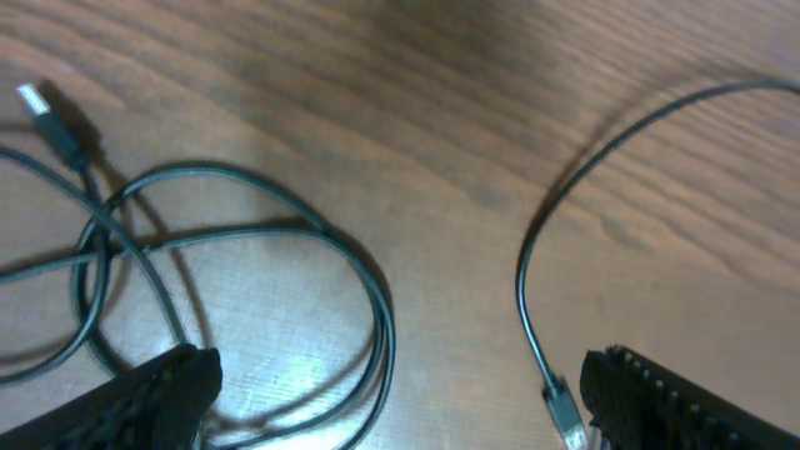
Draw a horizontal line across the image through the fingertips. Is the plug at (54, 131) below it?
no
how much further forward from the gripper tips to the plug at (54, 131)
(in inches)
~3.5 inches
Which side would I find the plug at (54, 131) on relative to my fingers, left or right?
left
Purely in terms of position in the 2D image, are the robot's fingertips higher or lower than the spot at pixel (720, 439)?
higher
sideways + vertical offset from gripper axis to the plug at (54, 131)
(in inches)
5.4 inches to the left, then 1.4 inches up
